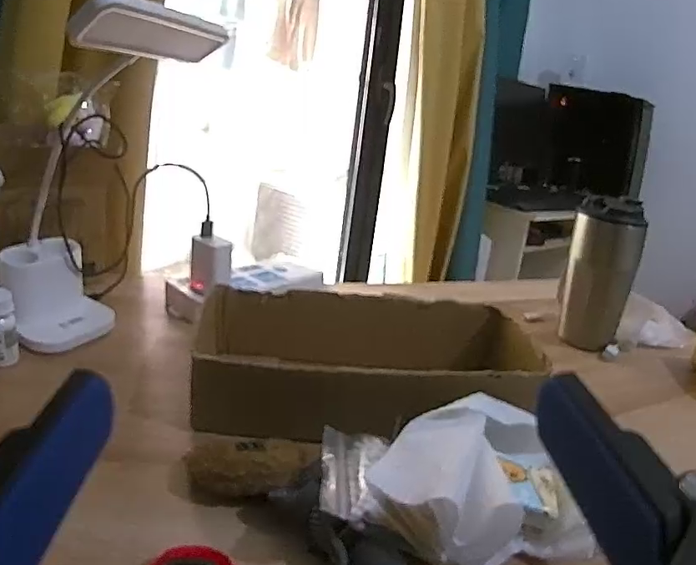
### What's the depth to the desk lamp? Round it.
Maybe 0.43 m.

